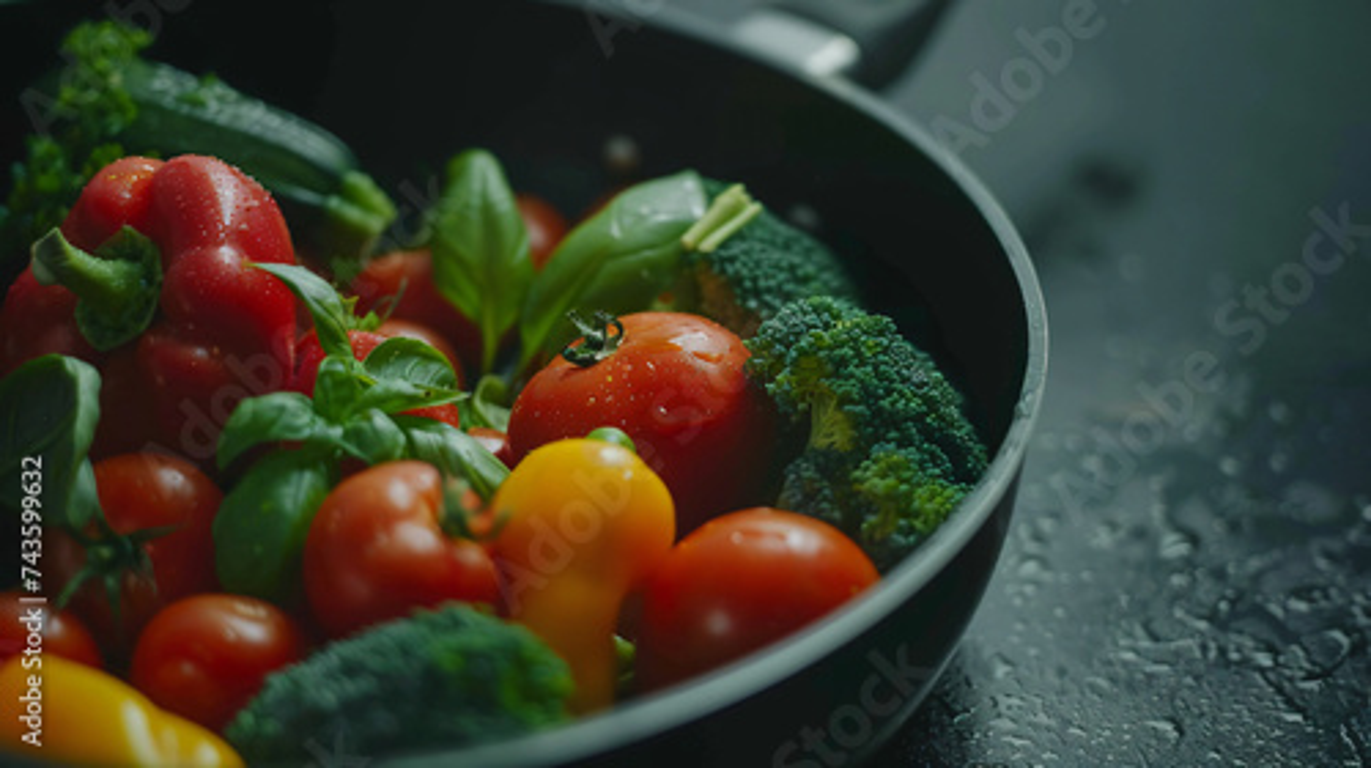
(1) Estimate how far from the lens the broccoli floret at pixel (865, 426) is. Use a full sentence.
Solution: The camera's distance to the broccoli floret at pixel (865, 426) comes out to 59.0 centimetres.
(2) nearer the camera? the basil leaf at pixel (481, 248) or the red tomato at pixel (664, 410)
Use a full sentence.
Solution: Of the basil leaf at pixel (481, 248) and the red tomato at pixel (664, 410), the shallower in depth is the red tomato.
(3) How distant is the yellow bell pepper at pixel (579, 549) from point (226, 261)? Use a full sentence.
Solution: The distance separating point (226, 261) and the yellow bell pepper at pixel (579, 549) is roughly 12.7 centimetres.
